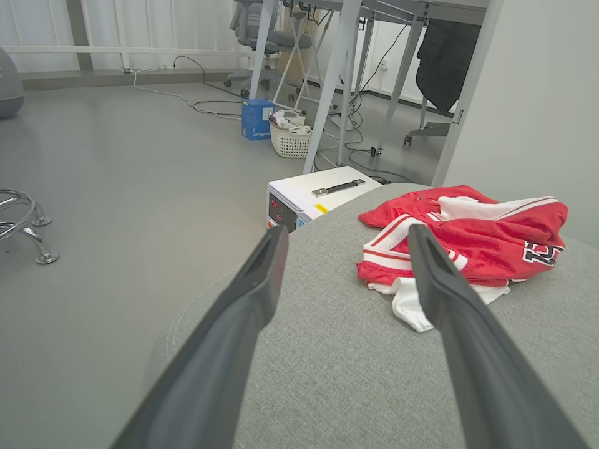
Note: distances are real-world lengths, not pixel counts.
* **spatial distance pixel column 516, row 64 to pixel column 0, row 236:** 120.5 cm
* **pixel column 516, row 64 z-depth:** 55.7 cm
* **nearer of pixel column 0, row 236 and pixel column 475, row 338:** pixel column 475, row 338
